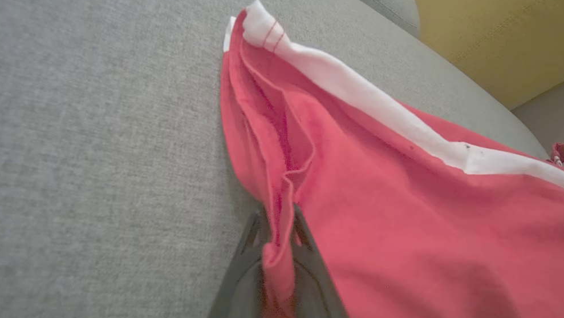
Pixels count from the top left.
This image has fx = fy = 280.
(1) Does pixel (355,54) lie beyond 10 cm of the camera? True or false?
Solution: true
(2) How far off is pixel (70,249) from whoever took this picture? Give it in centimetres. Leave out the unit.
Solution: 8.2
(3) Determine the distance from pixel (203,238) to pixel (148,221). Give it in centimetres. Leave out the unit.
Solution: 2.1
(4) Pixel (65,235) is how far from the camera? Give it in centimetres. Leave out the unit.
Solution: 8.3
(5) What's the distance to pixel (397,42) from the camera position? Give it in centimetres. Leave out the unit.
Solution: 31.4
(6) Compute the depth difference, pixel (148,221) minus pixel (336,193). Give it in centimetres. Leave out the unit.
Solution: -2.5
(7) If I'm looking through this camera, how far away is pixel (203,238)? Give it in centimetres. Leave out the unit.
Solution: 10.4
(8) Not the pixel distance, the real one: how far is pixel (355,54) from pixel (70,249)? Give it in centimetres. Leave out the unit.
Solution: 22.7
